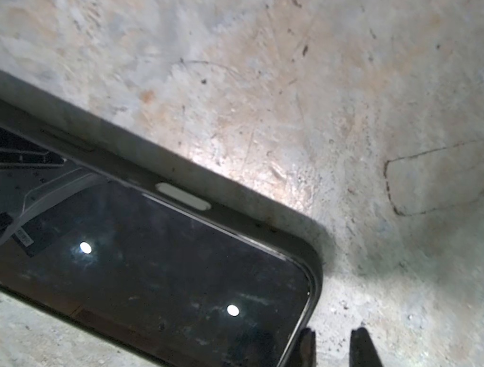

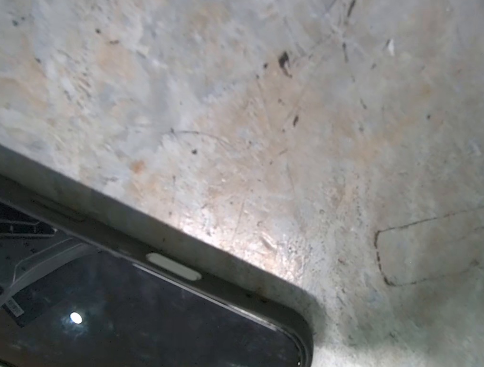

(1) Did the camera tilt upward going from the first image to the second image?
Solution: yes
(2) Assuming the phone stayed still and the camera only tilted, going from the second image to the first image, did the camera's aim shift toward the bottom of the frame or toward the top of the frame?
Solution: toward the bottom of the frame
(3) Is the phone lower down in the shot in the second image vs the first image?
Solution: yes
